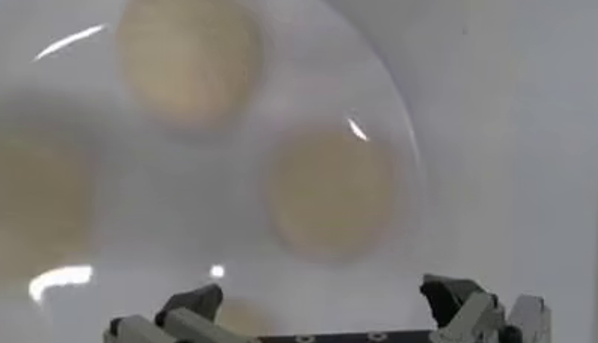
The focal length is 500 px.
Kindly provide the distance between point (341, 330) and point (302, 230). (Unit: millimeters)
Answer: Around 75mm.
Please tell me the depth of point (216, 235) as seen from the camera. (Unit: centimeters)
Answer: Around 30.2cm.
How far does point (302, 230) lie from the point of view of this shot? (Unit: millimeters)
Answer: Around 320mm.
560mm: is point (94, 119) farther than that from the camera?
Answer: Nope.
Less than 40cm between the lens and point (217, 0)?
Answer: Yep.
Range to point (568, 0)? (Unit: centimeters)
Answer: Around 41.9cm.
